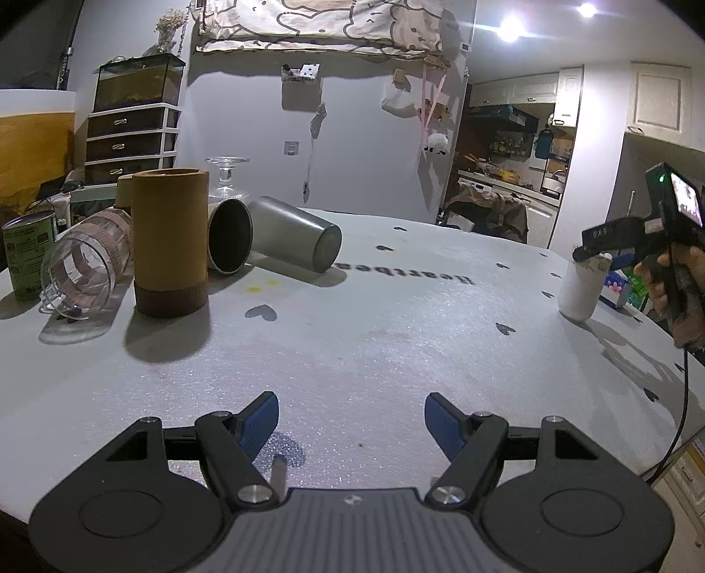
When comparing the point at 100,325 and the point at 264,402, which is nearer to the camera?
the point at 264,402

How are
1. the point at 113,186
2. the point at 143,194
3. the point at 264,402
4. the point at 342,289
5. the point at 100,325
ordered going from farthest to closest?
the point at 113,186 > the point at 342,289 > the point at 100,325 > the point at 143,194 > the point at 264,402

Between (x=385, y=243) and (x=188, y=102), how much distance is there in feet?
3.589

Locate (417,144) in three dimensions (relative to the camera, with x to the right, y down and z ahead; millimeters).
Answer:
(278, -736, 1207)

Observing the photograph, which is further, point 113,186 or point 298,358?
point 113,186

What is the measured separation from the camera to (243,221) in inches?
14.20

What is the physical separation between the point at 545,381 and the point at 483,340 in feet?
0.251

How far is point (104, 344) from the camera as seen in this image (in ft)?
0.682

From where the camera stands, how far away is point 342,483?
0.505 feet

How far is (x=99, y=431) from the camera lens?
0.467ft

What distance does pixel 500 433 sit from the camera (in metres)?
0.084

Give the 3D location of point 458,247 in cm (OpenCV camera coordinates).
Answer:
(21.7, -15.0, 63.0)

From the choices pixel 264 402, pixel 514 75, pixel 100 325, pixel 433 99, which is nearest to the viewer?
pixel 264 402

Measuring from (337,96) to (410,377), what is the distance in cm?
123.8

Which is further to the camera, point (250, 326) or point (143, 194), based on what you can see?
point (250, 326)

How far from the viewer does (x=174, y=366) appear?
207 millimetres

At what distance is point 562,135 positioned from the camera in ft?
6.354

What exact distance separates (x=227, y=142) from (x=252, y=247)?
3.280 feet

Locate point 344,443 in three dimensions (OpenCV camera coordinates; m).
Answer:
(-0.004, 0.069, 0.178)

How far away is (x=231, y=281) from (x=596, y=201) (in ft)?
6.857

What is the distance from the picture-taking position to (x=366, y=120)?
1.135 meters

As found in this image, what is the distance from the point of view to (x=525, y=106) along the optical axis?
2154mm

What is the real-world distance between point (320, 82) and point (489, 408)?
1.294 m
